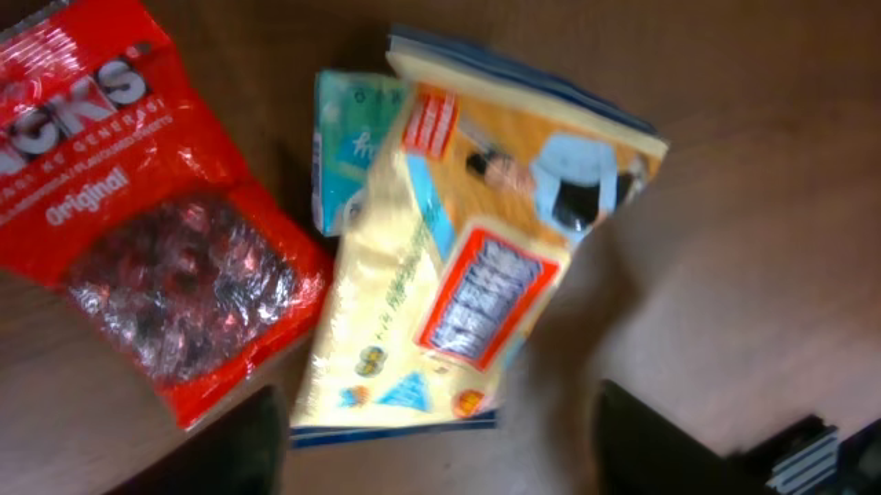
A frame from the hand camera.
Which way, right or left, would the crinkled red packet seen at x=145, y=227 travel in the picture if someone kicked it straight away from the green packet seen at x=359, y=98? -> left
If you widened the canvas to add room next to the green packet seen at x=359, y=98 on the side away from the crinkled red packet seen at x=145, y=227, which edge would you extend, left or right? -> right
